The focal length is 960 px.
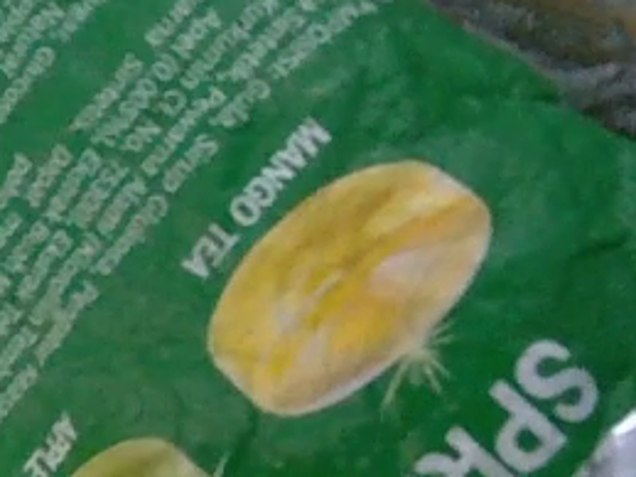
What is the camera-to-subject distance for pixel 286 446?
56 mm

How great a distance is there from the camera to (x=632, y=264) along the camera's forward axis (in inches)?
2.11

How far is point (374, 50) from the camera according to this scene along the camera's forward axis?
2.35 inches

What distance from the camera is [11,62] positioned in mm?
64

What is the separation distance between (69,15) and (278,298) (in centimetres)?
2.4

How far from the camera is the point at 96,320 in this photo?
0.060 meters

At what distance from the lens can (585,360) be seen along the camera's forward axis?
0.053 m

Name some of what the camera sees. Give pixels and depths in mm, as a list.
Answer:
- green packet [87, 340]: 61 mm

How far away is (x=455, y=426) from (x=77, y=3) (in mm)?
36

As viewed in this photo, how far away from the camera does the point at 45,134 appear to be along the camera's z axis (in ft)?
0.206

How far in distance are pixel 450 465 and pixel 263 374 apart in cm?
1.2

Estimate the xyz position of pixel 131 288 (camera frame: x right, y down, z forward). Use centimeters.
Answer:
(-1.2, 0.3, 6.0)

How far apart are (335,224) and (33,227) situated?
0.021m

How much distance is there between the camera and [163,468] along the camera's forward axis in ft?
0.194

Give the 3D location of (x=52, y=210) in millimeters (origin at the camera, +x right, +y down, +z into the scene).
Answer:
(-17, -2, 62)
